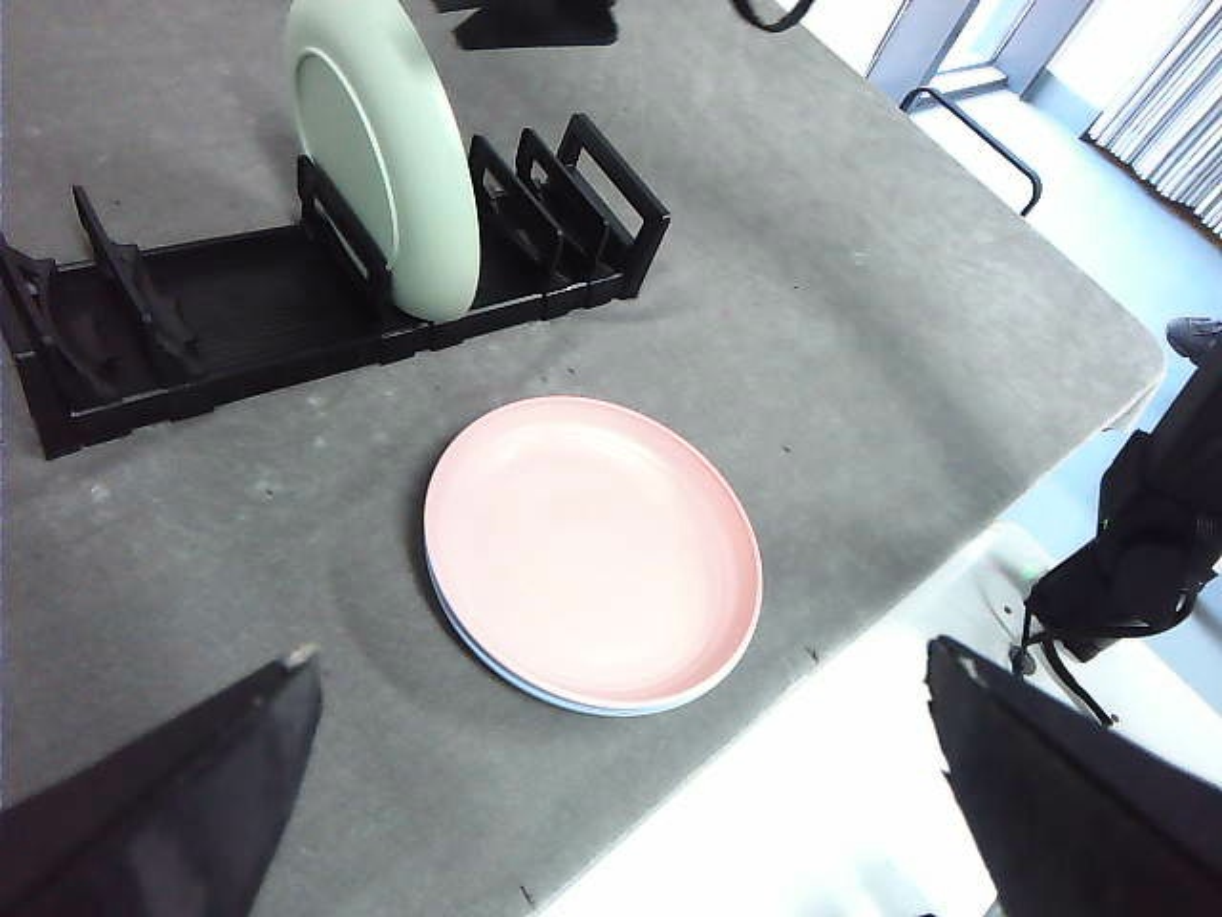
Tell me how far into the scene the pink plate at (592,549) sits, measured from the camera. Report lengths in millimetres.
516 mm, roughly.
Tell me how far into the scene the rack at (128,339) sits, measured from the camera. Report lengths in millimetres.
493 mm, roughly.
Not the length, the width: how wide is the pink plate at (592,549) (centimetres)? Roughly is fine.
20 cm wide.
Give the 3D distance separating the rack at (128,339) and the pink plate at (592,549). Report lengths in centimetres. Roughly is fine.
Around 29 cm, point to point.
